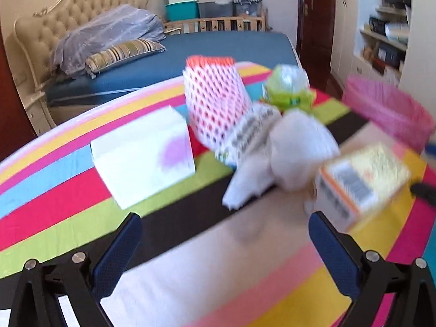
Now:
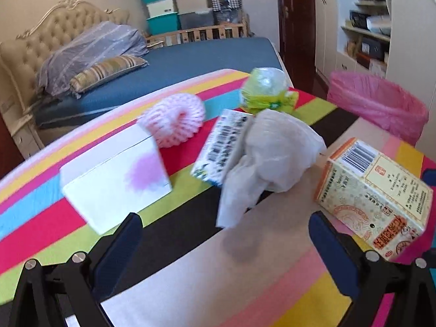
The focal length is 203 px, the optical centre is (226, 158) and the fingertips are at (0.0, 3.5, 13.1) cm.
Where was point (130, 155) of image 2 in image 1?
[163, 134]
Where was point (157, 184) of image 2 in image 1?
[183, 164]
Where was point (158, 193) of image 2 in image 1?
[183, 173]
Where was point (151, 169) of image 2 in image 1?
[180, 150]
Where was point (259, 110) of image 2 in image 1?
[281, 105]
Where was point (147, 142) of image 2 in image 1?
[180, 124]
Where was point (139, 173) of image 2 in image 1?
[168, 153]
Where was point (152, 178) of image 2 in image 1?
[179, 158]
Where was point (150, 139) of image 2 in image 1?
[183, 121]
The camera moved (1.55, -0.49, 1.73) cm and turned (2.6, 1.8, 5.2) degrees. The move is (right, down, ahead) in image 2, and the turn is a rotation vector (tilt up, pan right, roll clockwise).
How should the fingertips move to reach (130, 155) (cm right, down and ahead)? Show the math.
In image 1: (163, 134)
Lens distortion: too large to triangulate
Depth ≈ 14.7 cm
Right of the camera ≈ -7.5 cm
Down from the camera ≈ -0.2 cm
From the fingertips = (right, down, depth) - fingertips = (-7.5, -0.2, 14.7) - (0.0, 3.5, 13.1) = (-7.5, -3.7, 1.6) cm
Between the fingers? no
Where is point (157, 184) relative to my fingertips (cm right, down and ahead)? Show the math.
In image 1: (183, 164)
Lens distortion: too large to triangulate
Depth ≈ 17.7 cm
Right of the camera ≈ -6.3 cm
Down from the camera ≈ 2.4 cm
From the fingertips = (right, down, depth) - fingertips = (-6.3, 2.4, 17.7) - (0.0, 3.5, 13.1) = (-6.3, -1.1, 4.6) cm
Between the fingers? no
